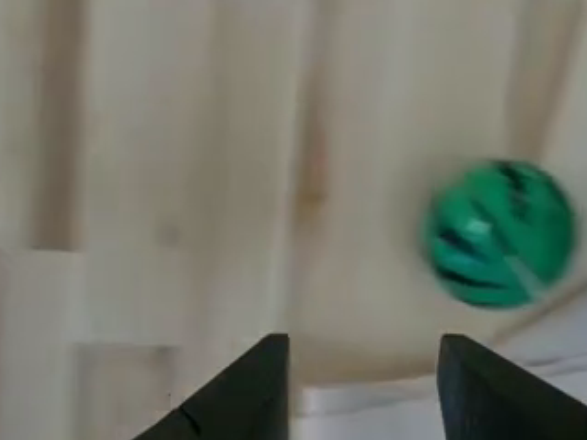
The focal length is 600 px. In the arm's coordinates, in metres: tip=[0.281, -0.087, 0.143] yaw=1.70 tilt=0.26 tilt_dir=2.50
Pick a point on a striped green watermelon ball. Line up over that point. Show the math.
Striped green watermelon ball: pixel (501, 231)
Going straight down, the gripper lands at: (282, 247)
Gap right in the image ≈ 0.075 m
Gap up in the image ≈ 0.011 m
Image right, in the arm's axes = (cos(yaw), sin(yaw)) = (cos(1.70), sin(1.70)) = (-0.129, 0.992)
Image up, in the arm's axes = (-sin(yaw), cos(yaw)) = (-0.992, -0.129)
Move = gap right · image right + gap up · image up = 0.075 · (-0.129, 0.992) + 0.011 · (-0.992, -0.129) = (-0.021, 0.073) m
Target = tip + move = (0.281, -0.087) + (-0.021, 0.073) = (0.260, -0.014) m
Distance to move = √((-0.021)² + 0.073²) = 0.076 m
Lined up before the move (within 0.02 m)? 0.076 ≥ 0.02, so no
